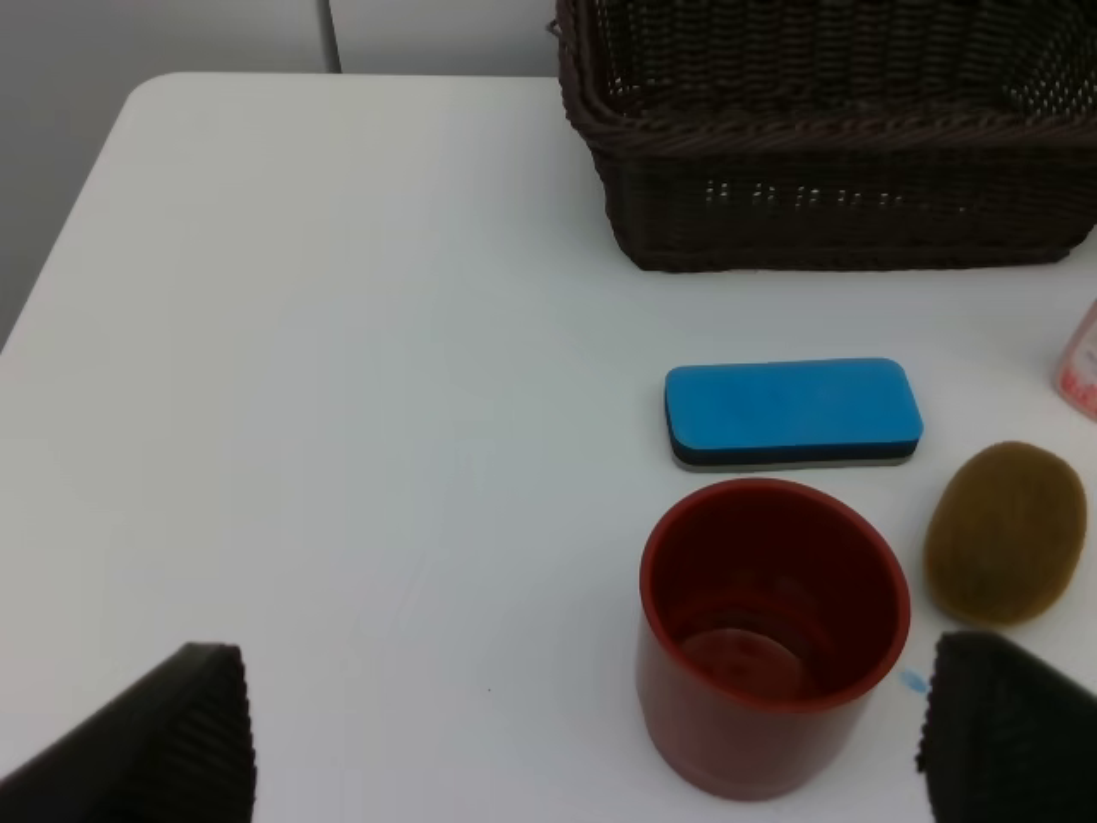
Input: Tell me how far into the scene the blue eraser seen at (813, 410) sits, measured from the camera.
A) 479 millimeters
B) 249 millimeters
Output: A
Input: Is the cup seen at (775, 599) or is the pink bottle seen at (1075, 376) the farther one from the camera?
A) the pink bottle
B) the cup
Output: A
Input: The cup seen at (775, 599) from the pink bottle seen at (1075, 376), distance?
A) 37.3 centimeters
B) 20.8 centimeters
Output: B
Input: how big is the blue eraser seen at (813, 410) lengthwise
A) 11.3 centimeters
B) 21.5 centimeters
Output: A
